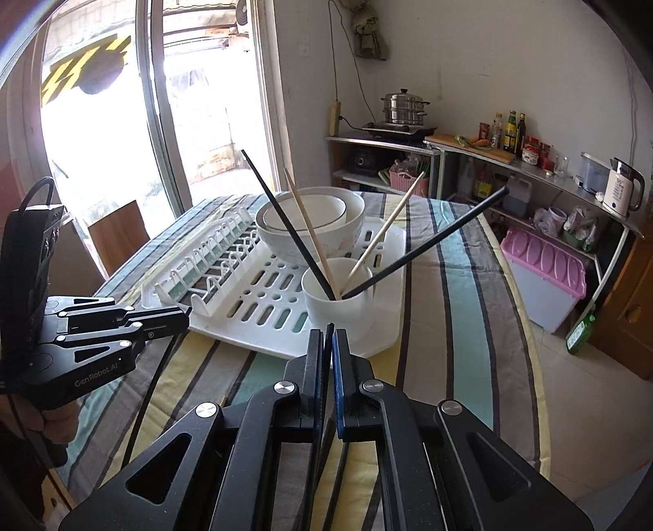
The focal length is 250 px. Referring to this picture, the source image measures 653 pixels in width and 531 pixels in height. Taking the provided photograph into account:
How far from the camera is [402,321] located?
0.276 meters

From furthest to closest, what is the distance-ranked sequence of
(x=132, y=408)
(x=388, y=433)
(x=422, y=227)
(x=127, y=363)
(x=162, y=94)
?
(x=162, y=94), (x=422, y=227), (x=132, y=408), (x=127, y=363), (x=388, y=433)

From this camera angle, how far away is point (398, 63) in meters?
1.196

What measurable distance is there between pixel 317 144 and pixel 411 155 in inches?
22.84

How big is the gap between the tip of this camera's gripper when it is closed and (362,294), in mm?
94

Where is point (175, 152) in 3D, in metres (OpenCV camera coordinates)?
(-0.727, -0.595, 0.963)

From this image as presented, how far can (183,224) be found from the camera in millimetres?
550

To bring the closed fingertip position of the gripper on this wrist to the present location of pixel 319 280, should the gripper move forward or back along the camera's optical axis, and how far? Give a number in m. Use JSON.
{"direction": "forward", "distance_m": 0.122}

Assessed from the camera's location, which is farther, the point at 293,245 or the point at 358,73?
the point at 358,73

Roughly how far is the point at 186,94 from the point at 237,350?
82.68 inches

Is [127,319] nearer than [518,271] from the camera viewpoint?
Yes

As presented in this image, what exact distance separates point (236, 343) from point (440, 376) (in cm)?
21.6

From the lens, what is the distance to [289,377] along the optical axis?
0.290ft

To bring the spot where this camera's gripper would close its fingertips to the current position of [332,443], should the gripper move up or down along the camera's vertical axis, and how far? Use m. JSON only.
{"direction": "down", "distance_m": 0.107}

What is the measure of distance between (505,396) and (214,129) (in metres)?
2.294

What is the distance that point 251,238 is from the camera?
43.4 centimetres

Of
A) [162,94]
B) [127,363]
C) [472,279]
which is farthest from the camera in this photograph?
[162,94]

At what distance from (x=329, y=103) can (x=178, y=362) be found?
1.574 m

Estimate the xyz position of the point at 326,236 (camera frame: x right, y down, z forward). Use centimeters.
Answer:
(0.2, -4.4, 29.3)

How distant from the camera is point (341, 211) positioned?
34.7cm

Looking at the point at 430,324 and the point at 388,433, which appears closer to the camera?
the point at 388,433

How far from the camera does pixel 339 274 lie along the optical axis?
257 millimetres

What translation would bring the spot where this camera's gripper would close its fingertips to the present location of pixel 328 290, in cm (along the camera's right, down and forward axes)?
(0.2, -2.1, 11.4)

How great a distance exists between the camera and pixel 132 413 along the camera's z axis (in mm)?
189

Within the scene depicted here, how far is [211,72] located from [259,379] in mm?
2254

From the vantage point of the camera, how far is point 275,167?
4.652ft

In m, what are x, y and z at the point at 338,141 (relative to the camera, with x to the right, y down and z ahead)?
(0.087, -0.810, 1.384)
